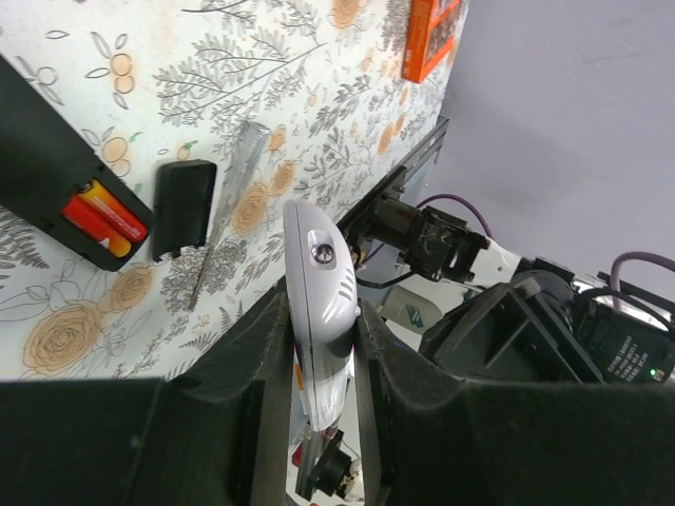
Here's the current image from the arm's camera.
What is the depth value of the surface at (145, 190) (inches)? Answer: Depth: 8.3 in.
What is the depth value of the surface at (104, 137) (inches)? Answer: Depth: 7.1 in.
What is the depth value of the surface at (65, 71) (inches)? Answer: Depth: 6.1 in.
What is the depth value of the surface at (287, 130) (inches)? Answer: Depth: 12.0 in.
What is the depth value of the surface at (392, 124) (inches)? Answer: Depth: 20.0 in.
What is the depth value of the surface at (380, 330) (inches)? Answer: Depth: 4.2 in.
